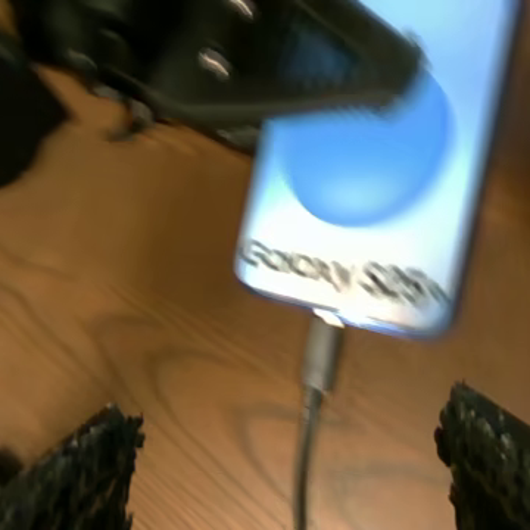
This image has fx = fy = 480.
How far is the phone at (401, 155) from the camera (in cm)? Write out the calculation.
Physical size ≈ 7.2 cm
Endpoints: (266, 126), (485, 173)
Size in pixels = sqrt((485 - 266)^2 + (173 - 126)^2) = 224 px
Depth = focal length * physical size / size in pixels = 480 * 7.2 / 224 = 15.4 cm
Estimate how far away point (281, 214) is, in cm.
15.8
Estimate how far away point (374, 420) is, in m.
0.339
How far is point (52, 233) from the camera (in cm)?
60.3
